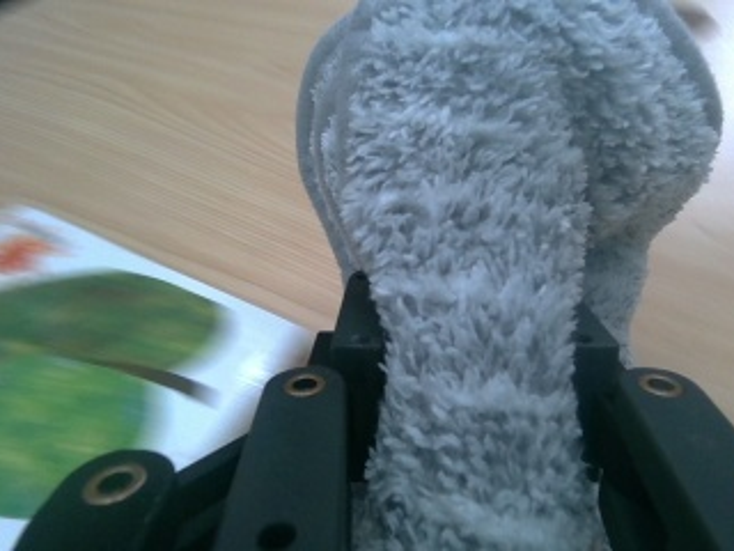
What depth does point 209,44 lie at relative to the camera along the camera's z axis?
0.37 m

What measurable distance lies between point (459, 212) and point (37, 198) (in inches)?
10.86

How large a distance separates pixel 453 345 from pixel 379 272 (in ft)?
0.05

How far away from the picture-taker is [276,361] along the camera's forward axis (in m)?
0.17

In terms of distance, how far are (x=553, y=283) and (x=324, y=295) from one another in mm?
136

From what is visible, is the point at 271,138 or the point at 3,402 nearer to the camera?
the point at 3,402

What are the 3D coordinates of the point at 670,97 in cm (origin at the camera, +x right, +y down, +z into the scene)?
(4.9, -2.9, 7.6)

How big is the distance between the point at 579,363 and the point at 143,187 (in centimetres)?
25.2

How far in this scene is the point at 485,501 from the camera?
0.218ft

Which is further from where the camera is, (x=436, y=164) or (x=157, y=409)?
(x=157, y=409)

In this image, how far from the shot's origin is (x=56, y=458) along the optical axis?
0.527ft

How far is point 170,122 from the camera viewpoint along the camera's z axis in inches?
12.02

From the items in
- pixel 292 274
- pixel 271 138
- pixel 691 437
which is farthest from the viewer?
pixel 271 138

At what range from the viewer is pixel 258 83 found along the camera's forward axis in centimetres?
31.9

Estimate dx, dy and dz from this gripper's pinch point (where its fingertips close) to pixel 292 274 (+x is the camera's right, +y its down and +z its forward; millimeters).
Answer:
(-49, -7, 100)

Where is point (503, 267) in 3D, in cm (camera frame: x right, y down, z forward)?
(2.0, -0.1, 7.2)

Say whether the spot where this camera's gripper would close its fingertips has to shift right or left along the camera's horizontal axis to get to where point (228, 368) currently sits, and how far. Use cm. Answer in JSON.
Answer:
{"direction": "left", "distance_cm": 6.5}

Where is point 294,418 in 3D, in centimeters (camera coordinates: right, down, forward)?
(-0.9, 1.8, 6.4)

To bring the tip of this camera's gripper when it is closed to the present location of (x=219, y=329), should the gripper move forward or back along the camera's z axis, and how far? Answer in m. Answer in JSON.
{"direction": "forward", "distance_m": 0.071}

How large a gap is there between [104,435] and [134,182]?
0.501 feet

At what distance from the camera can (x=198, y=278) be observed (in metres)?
0.22

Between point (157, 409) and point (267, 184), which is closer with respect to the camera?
point (157, 409)

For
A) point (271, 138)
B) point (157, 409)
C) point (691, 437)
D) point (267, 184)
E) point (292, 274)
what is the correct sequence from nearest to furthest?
point (691, 437) → point (157, 409) → point (292, 274) → point (267, 184) → point (271, 138)

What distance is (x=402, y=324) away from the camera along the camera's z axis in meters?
0.07

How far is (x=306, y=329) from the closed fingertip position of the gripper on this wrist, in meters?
0.09

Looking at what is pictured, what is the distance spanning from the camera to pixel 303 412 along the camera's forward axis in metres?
0.07

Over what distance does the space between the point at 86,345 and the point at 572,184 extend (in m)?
0.18
